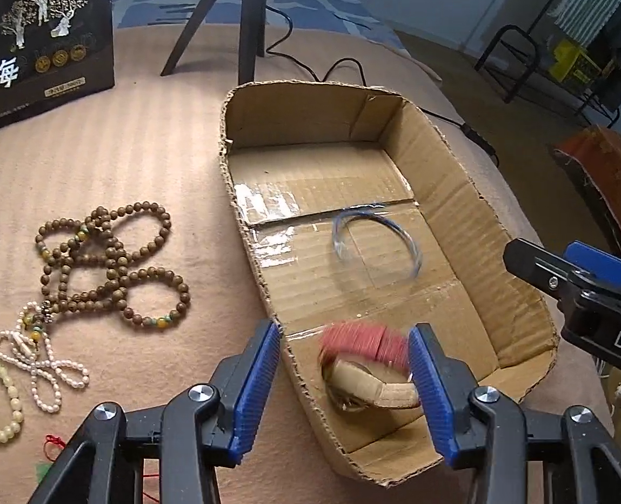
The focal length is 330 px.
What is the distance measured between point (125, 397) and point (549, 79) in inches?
85.72

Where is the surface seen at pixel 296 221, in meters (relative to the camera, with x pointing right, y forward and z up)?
(-0.010, 0.240, 0.022)

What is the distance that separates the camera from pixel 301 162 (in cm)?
27.1

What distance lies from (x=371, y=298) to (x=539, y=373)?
12.6 cm

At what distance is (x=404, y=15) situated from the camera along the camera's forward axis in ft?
4.727

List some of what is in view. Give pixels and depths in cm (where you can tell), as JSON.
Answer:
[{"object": "pearl strand", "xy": [44, 364]}, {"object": "brown bead string", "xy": [114, 261]}, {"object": "bed", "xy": [17, 207]}, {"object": "watch", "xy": [367, 369]}, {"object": "cardboard box", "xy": [475, 207], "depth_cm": 23.4}]

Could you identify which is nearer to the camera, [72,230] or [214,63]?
[72,230]

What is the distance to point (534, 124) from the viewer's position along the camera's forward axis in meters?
1.393

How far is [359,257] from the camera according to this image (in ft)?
0.787

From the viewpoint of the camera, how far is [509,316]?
0.702ft

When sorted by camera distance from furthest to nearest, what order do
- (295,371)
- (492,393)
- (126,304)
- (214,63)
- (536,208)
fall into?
(536,208) > (214,63) > (126,304) > (295,371) > (492,393)

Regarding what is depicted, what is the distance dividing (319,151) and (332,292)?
0.432ft

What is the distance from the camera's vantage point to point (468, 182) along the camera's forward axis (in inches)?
9.27

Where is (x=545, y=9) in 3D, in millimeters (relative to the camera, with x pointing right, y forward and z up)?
(1134, 1002, 1218)

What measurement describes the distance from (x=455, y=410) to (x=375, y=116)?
272 millimetres

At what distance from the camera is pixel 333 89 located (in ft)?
0.819

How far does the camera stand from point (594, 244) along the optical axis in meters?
0.991

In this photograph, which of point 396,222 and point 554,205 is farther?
point 554,205
